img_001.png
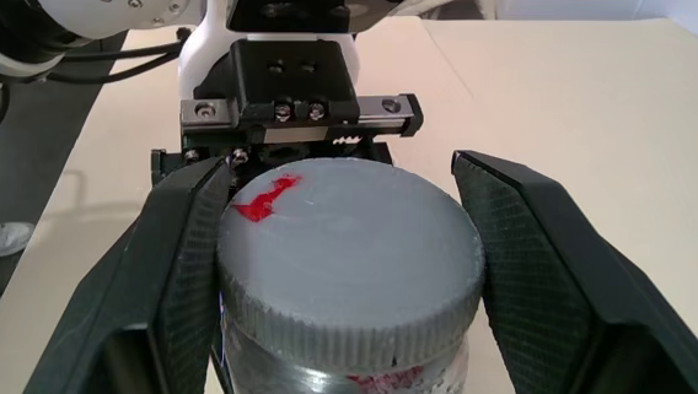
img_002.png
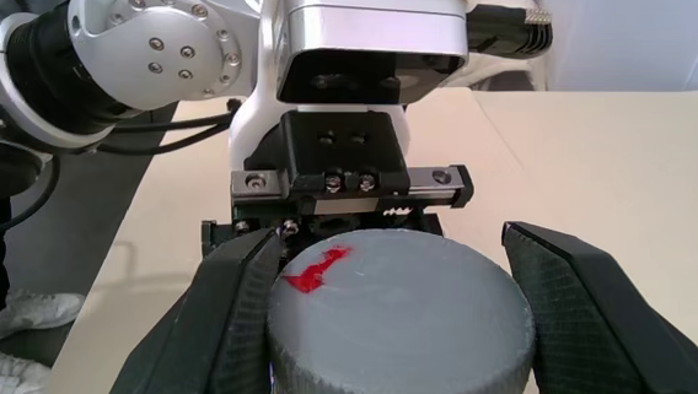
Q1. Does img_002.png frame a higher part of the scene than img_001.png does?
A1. yes

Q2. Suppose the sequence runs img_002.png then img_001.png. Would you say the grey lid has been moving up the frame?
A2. yes

